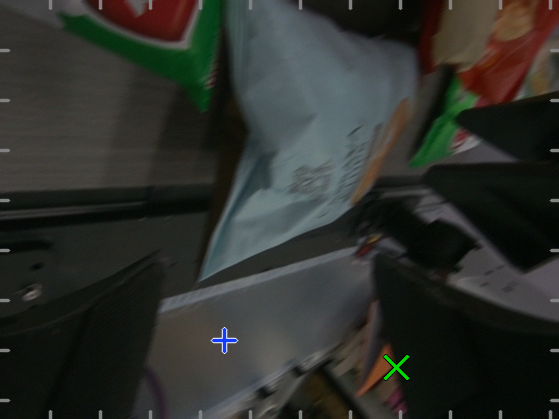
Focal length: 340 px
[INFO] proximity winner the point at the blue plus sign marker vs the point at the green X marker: the point at the green X marker
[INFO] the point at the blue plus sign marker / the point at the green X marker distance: 414 mm
